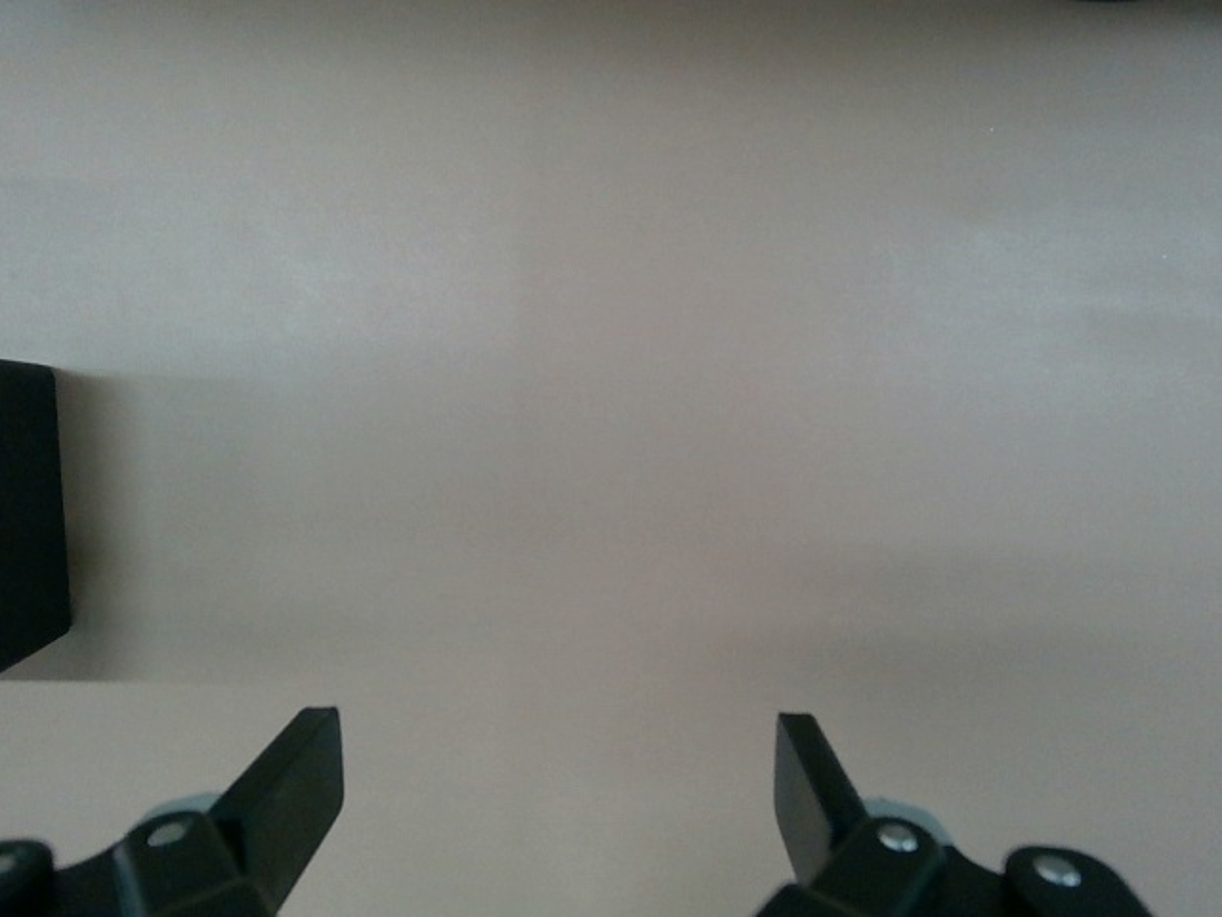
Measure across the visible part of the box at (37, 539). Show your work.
Physical size ~ 21.8 cm
Edge pixels: (37, 365), (37, 652)
Size in the image = 652 - 365 = 287 px
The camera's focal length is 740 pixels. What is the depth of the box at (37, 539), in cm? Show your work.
Distance from the camera = focal length * physical size / size in the image = 740 * 21.8 / 287 = 56.2 cm
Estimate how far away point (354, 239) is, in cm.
57.5
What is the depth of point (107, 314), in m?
0.579
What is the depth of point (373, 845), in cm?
62.4
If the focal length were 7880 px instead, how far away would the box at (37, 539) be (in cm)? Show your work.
Distance from the camera = focal length * physical size / size in the image = 7880 * 21.8 / 287 = 598.6 cm
